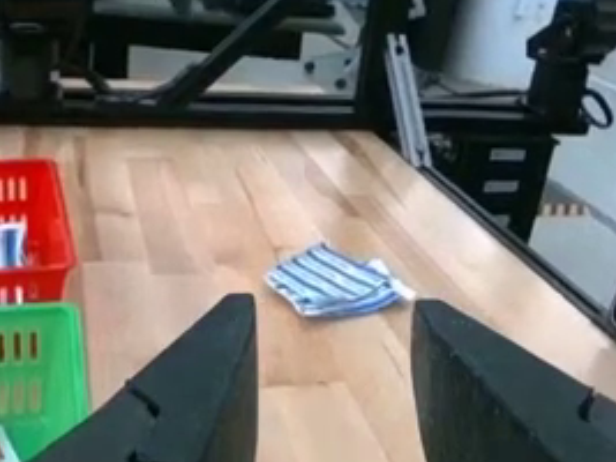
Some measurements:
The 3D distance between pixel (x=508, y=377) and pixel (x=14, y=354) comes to 291 millimeters.
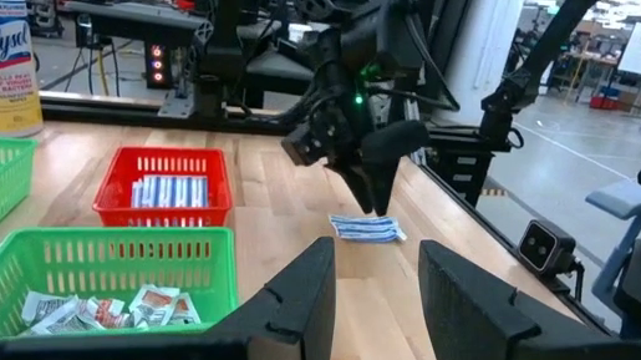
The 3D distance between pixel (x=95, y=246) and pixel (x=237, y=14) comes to 446 millimeters.
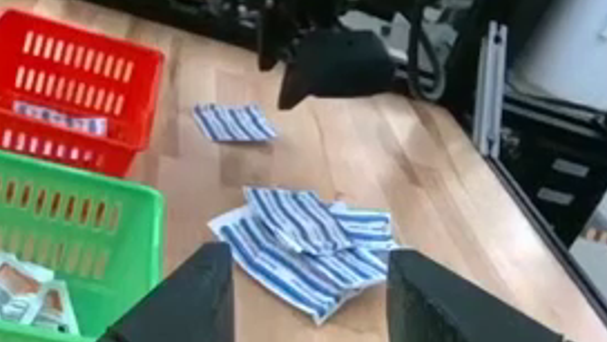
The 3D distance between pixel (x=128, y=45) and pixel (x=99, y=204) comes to 163 millimeters.
